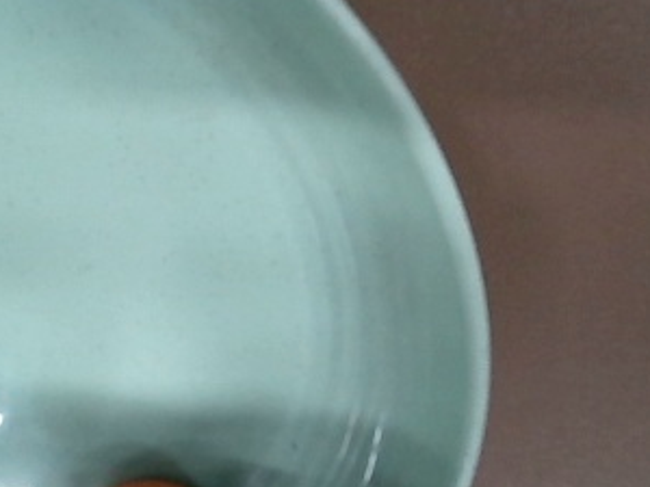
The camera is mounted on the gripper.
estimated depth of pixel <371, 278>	0.134 meters
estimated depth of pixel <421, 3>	0.126 meters
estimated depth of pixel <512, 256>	0.148 meters
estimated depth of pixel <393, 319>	0.136 meters
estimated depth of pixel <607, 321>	0.156 meters
